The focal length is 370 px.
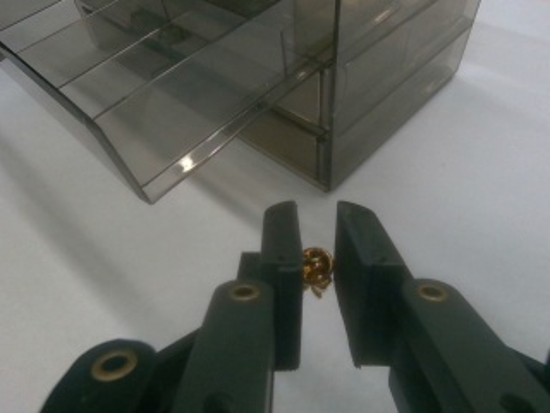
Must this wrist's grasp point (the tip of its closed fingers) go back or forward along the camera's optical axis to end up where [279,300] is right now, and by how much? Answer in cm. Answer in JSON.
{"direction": "back", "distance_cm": 4.0}

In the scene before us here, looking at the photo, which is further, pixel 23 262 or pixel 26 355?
pixel 23 262

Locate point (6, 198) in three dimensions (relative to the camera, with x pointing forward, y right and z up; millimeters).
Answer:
(207, -148, 4)

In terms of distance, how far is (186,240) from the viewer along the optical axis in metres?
0.179

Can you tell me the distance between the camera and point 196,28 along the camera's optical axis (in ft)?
0.592

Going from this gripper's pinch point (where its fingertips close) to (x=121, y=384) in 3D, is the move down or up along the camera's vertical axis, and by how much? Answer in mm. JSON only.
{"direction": "down", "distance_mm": 18}

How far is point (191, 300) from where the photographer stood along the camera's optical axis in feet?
0.524

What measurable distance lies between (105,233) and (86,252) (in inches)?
0.49

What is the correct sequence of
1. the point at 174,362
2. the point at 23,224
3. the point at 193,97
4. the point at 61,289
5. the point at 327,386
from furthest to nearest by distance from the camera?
the point at 23,224 → the point at 61,289 → the point at 327,386 → the point at 193,97 → the point at 174,362

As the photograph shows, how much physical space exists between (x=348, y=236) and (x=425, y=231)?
101mm

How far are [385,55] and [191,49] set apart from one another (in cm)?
9.8

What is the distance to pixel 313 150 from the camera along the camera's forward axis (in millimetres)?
175

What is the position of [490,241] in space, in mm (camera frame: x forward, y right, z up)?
(163, 96, -16)

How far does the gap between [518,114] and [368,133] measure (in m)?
0.100

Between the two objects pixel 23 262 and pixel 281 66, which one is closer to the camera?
pixel 281 66

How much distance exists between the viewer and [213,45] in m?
0.100

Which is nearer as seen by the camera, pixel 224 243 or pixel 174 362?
pixel 174 362

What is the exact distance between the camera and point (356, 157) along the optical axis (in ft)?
0.617

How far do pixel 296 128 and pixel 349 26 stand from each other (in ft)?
0.180

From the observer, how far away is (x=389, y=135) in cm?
20.5

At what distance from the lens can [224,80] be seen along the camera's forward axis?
0.108m

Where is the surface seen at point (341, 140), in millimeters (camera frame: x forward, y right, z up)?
(166, 30, 29)

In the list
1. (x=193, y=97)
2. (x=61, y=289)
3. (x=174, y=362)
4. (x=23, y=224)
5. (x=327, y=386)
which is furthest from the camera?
(x=23, y=224)

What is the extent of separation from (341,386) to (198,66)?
0.380 ft

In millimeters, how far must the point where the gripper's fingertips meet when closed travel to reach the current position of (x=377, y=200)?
82

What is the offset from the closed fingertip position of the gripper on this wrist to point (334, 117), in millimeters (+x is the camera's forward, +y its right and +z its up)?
(40, 14, 43)

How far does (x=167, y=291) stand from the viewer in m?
0.163
